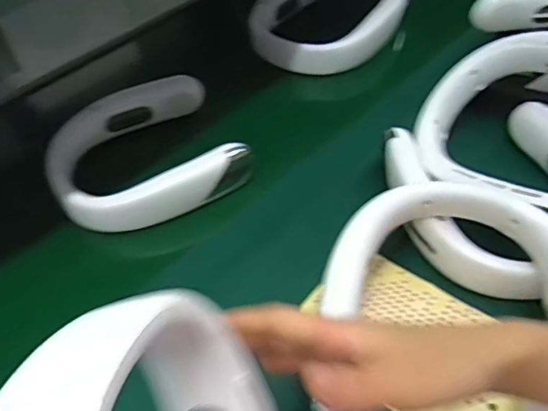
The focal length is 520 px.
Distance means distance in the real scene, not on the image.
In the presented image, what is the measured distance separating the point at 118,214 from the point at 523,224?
0.368 m

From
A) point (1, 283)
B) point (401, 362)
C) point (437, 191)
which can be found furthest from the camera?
point (1, 283)

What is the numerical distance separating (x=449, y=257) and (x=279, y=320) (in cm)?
22.6

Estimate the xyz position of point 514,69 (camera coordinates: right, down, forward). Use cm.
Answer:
(24.3, -13.8, 55.1)

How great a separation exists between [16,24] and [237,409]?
63.74 inches

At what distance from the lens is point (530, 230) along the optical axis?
0.402m

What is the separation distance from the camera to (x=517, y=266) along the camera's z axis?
1.389ft

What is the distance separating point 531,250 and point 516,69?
0.733 ft

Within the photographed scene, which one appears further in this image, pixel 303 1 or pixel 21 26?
pixel 21 26

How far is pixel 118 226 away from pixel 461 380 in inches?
15.02

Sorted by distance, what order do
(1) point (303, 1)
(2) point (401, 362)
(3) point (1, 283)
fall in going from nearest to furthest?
(2) point (401, 362), (3) point (1, 283), (1) point (303, 1)

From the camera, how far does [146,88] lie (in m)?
0.625

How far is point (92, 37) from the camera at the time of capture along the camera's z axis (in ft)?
5.523

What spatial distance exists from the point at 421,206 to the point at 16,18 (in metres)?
1.527

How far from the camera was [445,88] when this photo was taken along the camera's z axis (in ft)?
1.797

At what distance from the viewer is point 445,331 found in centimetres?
26.4

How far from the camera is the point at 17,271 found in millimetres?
522

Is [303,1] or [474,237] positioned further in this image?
[303,1]

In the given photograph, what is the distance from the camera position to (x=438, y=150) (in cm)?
52.6

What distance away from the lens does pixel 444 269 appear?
0.462 m

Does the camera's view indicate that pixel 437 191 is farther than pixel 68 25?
No

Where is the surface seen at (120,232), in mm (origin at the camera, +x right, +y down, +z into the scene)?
(-161, 28, 539)

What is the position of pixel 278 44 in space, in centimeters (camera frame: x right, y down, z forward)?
(0.4, -22.2, 72.8)
